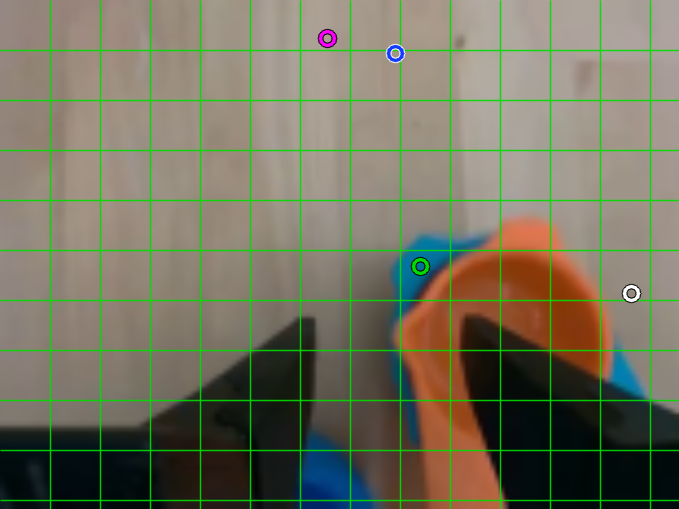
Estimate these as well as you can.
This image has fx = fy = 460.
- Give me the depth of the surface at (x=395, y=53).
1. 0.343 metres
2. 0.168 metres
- 2
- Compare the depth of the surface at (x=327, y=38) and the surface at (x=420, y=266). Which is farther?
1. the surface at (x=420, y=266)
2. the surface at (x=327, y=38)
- 2
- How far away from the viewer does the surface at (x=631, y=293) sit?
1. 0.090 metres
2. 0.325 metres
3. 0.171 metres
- 3
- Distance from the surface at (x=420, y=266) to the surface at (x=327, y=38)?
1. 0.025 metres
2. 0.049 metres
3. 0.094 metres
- 3
